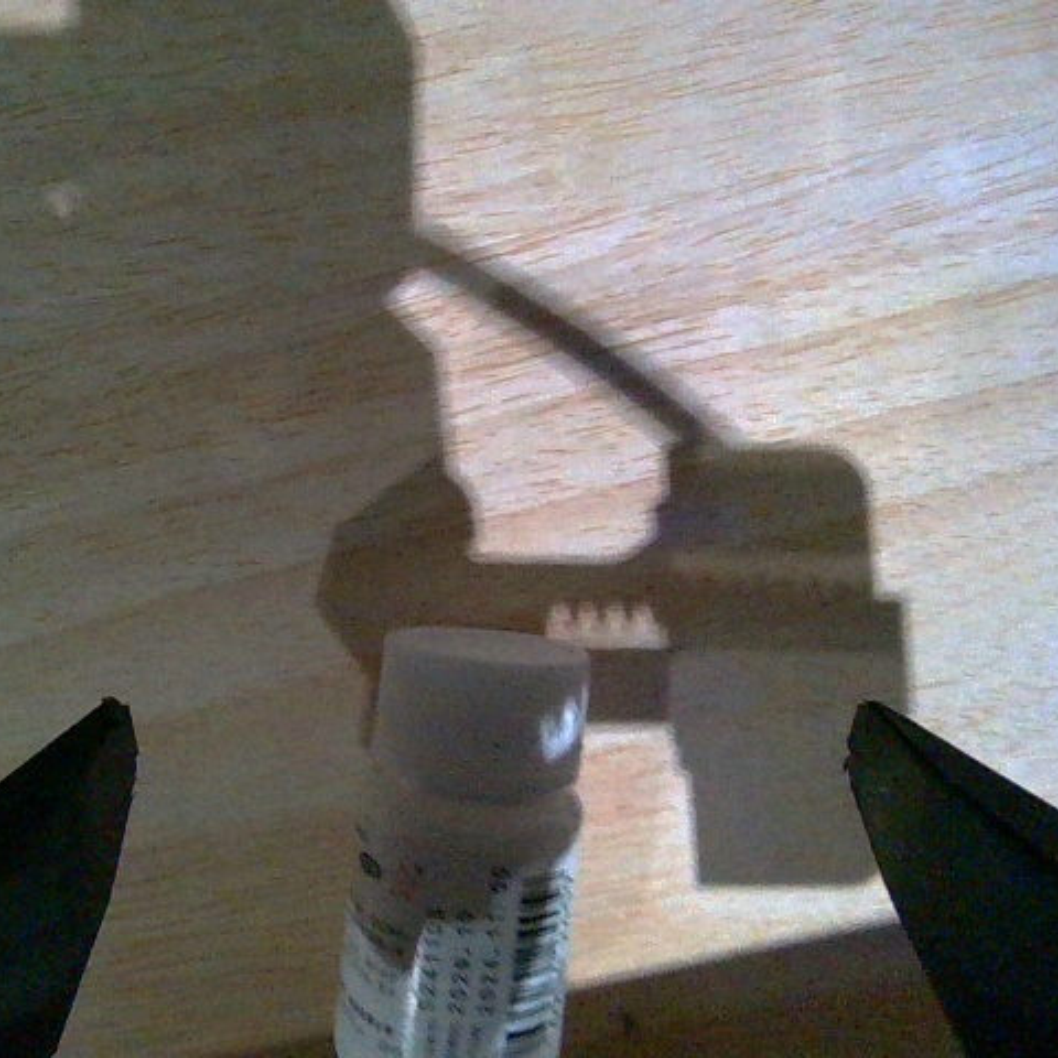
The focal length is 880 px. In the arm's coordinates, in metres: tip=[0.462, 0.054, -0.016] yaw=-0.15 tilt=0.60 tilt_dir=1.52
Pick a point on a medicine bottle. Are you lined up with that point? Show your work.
Medicine bottle: pixel (468, 873)
Spot straight below the gripper: (483, 736)
Gap right in the image ~ -0.001 m
Gap up in the image ~ -0.015 m
Image right, in the arm's axes = (cos(yaw), sin(yaw)) = (cos(-0.15), sin(-0.15)) = (0.989, -0.149)
Image up, in the arm's axes = (-sin(yaw), cos(yaw)) = (0.149, 0.989)
Move = gap right * image right + gap up * image up = -0.001 * (0.989, -0.149) + (-0.015) * (0.149, 0.989) = (-0.003, -0.015) m
Goal = tip + move = (0.462, 0.054) + (-0.003, -0.015) = (0.459, 0.039) m
Length of the move = sqrt((-0.003)**2 + (-0.015)**2) = 0.015 m
Lined up (within 0.02 m)? 0.015 < 0.02, so yes
